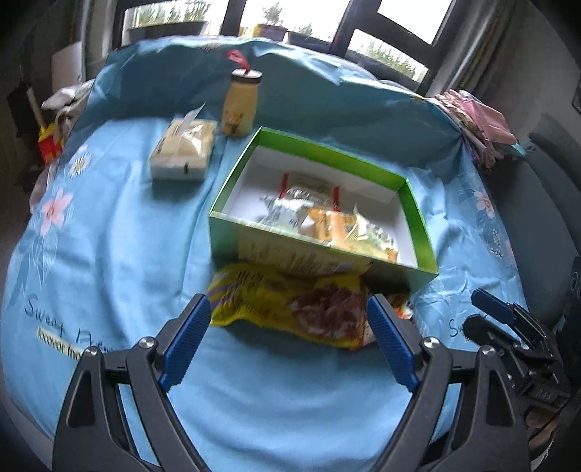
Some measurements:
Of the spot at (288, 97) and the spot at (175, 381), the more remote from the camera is the spot at (288, 97).
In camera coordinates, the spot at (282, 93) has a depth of 0.457 m.
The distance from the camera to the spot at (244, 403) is 0.159 m.
